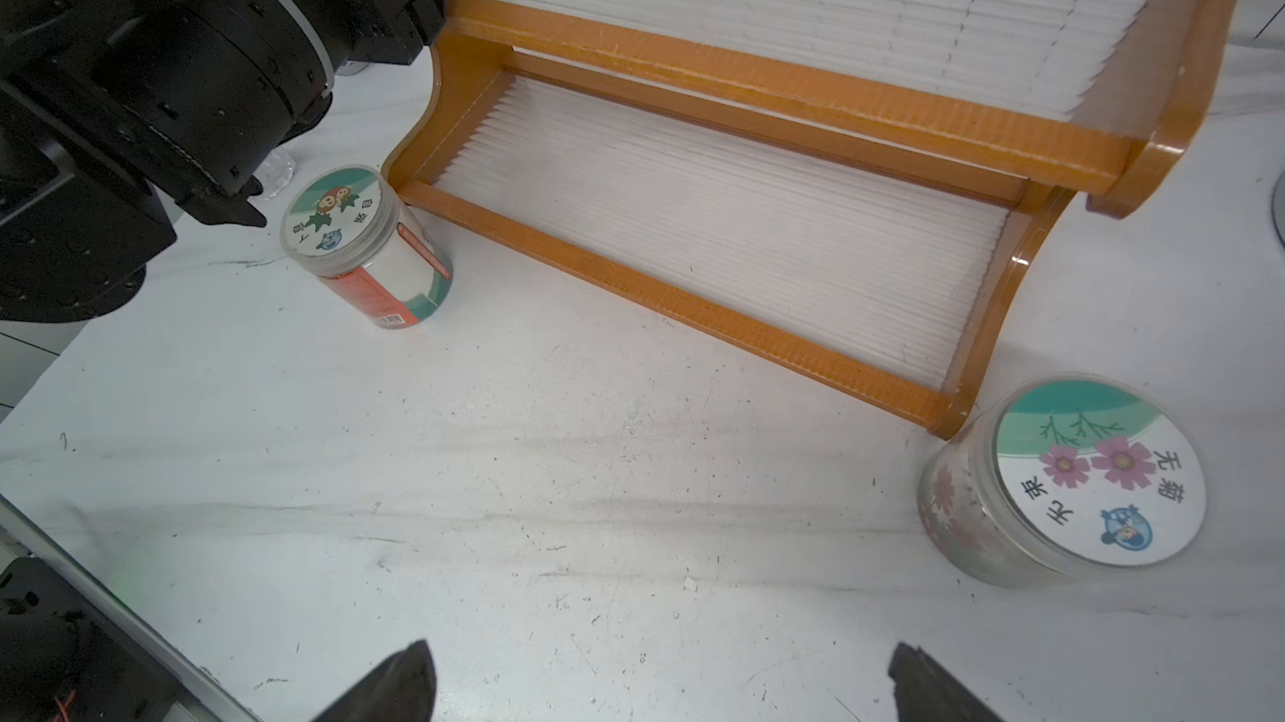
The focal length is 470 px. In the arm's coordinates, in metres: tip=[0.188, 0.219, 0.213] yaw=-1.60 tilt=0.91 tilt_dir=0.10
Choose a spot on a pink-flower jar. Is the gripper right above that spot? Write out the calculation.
Pink-flower jar: pixel (1094, 482)
Where the gripper would land: (715, 656)
Error right in the image ~ 0.165 m
Error up in the image ~ 0.064 m
Image right, in the arm's axes = (cos(yaw), sin(yaw)) = (cos(-1.60), sin(-1.60)) = (-0.029, -1.000)
Image up, in the arm's axes = (-sin(yaw), cos(yaw)) = (1.000, -0.029)
Move = error right * image right + error up * image up = 0.165 * (-0.029, -1.000) + 0.064 * (1.000, -0.029) = (0.059, -0.167) m
Goal = tip + move = (0.188, 0.219) + (0.059, -0.167) = (0.247, 0.052) m
Length of the move = sqrt(0.059**2 + (-0.167)**2) = 0.177 m
Lined up (within 0.02 m)? 0.177 >= 0.02, so no
